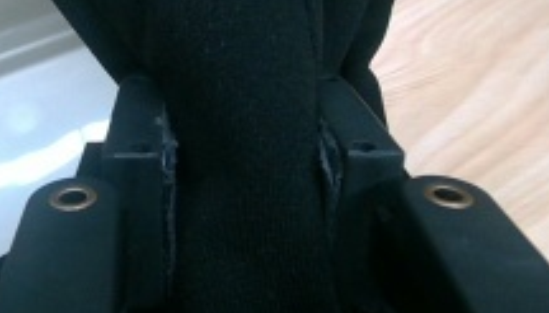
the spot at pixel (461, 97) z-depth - 31.1 cm
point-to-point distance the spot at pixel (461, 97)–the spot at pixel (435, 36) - 3.9 cm
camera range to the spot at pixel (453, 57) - 32.1 cm
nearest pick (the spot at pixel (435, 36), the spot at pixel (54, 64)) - The spot at pixel (54, 64)
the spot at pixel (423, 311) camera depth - 7.2 cm
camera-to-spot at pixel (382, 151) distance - 8.6 cm
